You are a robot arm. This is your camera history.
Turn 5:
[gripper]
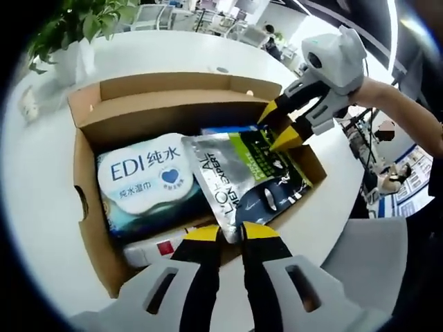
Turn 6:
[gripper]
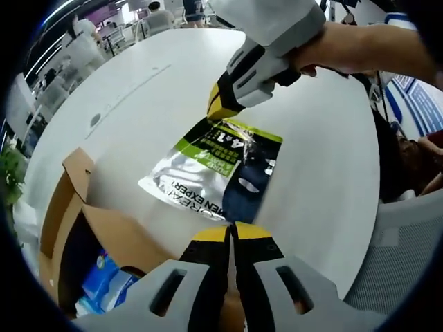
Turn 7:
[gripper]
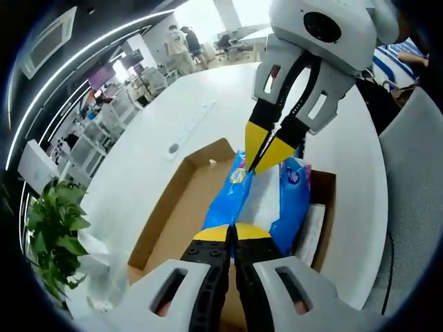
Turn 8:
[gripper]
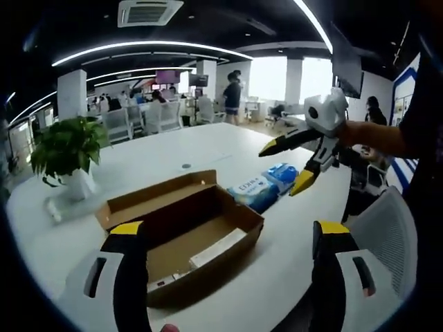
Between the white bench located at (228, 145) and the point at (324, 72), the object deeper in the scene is the point at (324, 72).
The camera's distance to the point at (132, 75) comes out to 4593 millimeters.
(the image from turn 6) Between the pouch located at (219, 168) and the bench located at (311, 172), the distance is 125 millimeters.
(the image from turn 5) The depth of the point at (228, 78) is 318 millimeters.
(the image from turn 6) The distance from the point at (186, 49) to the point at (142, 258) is 535 millimeters.
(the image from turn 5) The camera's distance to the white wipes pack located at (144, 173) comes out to 122 millimeters.
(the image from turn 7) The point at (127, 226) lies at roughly 322 millimeters from the camera.
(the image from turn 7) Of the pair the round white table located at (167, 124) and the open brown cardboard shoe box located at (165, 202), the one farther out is the round white table.
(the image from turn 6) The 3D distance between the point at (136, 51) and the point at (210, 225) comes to 767 millimeters.
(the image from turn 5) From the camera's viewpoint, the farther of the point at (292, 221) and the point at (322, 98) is the point at (292, 221).
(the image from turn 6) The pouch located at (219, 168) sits 171 millimeters from the camera.
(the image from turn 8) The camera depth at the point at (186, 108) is 4708 millimeters.
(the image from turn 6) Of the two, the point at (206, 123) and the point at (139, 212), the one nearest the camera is the point at (139, 212).
